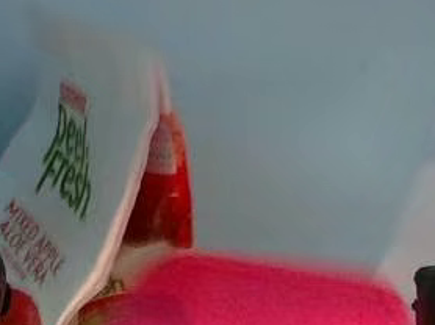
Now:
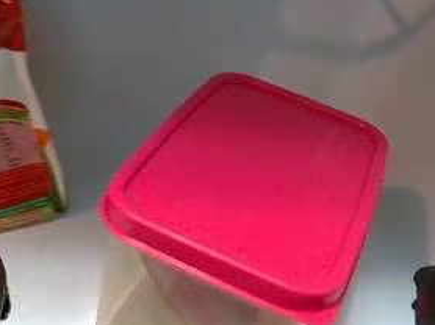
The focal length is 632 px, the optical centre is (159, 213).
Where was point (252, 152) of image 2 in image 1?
out of view
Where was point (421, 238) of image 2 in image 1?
out of view
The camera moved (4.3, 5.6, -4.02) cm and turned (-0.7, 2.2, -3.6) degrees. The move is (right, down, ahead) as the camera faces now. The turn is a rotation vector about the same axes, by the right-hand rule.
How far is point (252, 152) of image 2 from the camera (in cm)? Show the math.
In image 1: out of view, so can't triangulate
Estimated depth ≈ 17.6 cm
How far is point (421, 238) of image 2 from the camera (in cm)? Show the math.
In image 1: out of view, so can't triangulate
Estimated depth ≈ 25.1 cm
